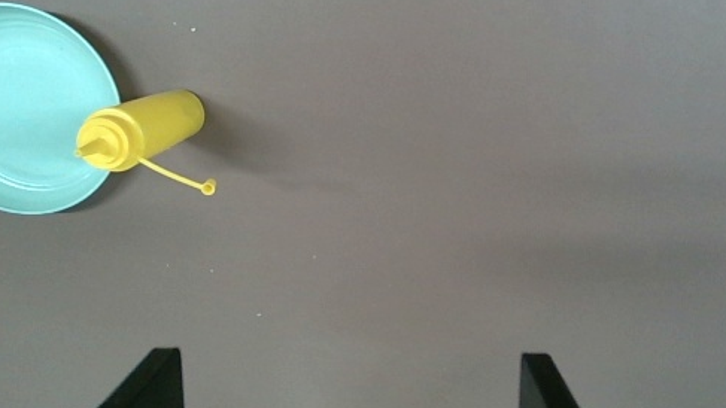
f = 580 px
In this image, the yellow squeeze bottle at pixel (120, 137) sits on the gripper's left.
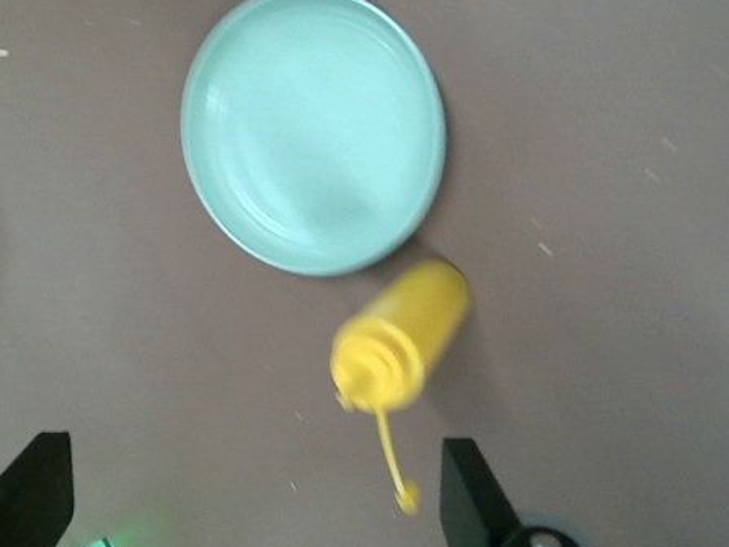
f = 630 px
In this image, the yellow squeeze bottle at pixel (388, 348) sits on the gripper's right.
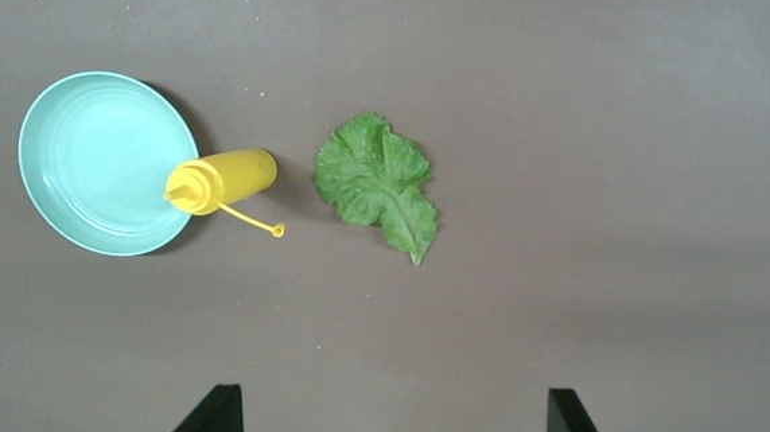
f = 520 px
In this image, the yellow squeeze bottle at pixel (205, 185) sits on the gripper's left.
